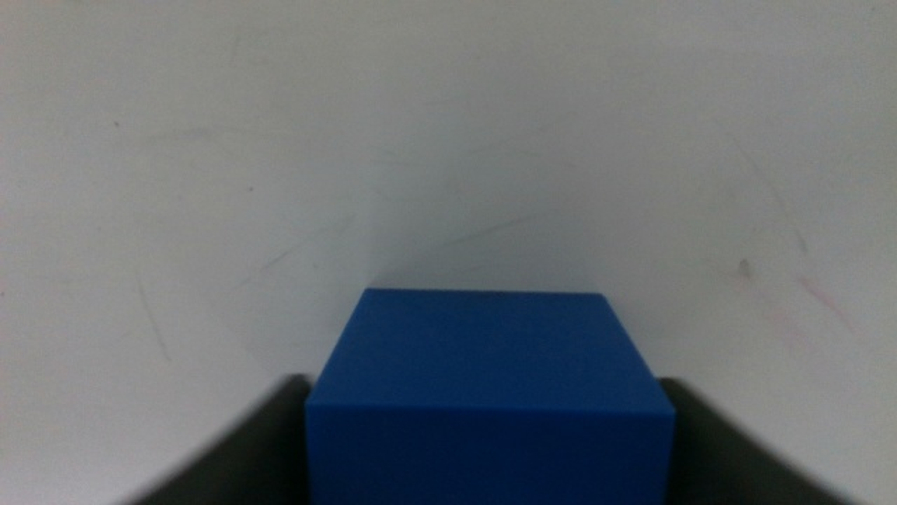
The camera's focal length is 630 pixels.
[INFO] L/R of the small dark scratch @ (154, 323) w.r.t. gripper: Left.
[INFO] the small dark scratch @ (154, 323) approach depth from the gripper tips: 26 mm.
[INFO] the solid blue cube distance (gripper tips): 30 mm.
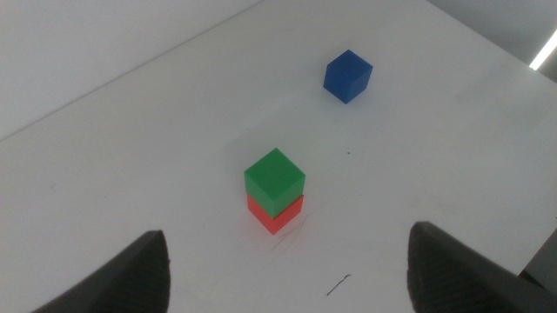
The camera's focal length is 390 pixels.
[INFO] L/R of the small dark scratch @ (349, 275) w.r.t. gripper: Right.
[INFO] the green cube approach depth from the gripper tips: 295 mm.
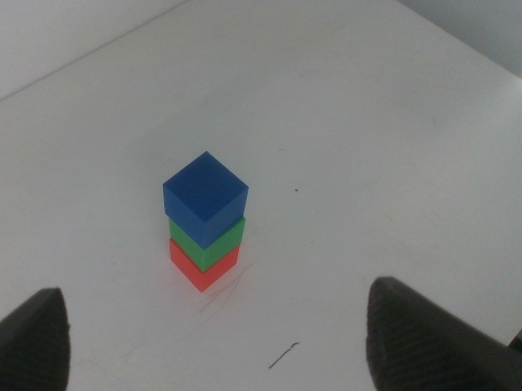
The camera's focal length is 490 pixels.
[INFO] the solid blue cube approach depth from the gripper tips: 270 mm.
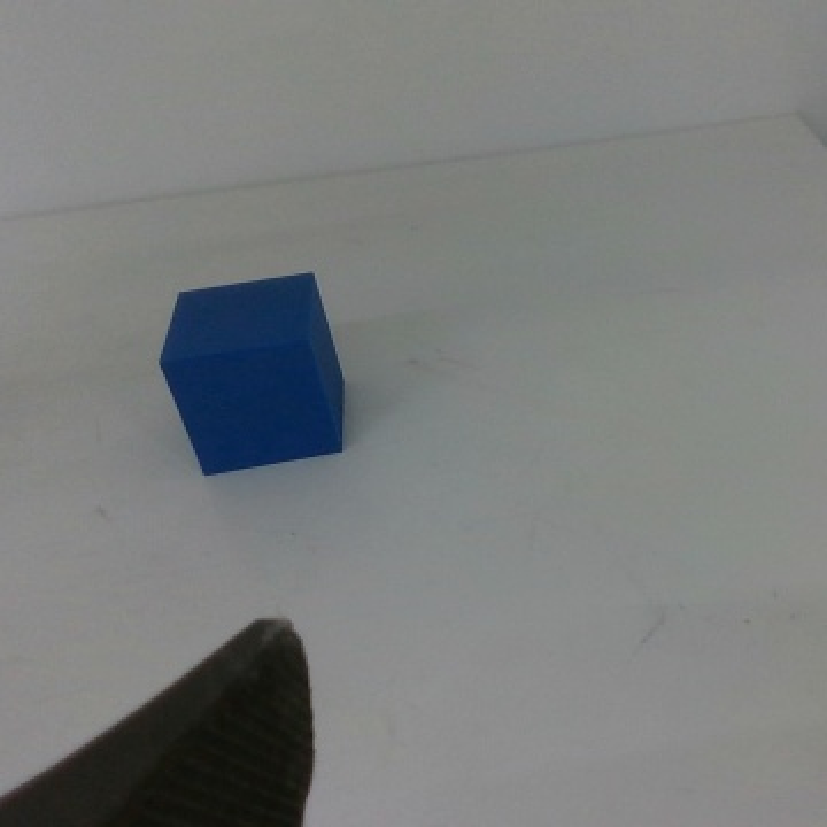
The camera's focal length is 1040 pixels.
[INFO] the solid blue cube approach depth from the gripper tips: 242 mm.
